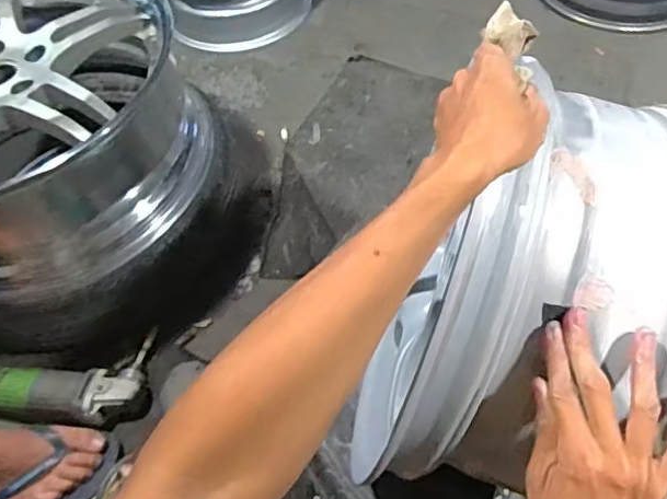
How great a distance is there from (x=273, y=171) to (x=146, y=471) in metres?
0.891

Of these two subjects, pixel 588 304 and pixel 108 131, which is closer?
pixel 588 304

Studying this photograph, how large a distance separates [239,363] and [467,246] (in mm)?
177

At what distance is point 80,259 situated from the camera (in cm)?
93.5

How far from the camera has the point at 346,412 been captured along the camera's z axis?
0.752 metres

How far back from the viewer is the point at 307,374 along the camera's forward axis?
0.352 metres

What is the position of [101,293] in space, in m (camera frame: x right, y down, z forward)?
(-0.326, 0.056, 0.936)

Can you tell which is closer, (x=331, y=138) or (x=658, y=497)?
(x=658, y=497)

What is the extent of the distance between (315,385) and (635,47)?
1.269 m

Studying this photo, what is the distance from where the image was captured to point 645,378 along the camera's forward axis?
42.8 cm

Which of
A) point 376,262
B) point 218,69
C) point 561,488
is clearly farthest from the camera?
point 218,69

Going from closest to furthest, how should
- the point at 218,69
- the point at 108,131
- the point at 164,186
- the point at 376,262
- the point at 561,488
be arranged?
the point at 376,262
the point at 561,488
the point at 108,131
the point at 164,186
the point at 218,69

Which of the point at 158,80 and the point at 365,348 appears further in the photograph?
the point at 158,80

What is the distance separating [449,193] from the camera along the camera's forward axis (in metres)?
0.370

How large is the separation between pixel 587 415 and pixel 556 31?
1129 millimetres

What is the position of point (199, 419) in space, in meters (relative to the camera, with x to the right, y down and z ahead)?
(-0.065, 0.083, 0.334)

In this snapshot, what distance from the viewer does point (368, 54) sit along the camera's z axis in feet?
4.433

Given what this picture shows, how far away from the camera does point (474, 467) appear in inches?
22.06

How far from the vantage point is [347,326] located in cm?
35.6

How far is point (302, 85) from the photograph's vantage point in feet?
4.278

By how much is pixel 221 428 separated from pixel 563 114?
14.68 inches

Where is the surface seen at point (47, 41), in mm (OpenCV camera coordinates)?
(-413, -308, 911)

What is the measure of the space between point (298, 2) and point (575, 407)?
4.043ft
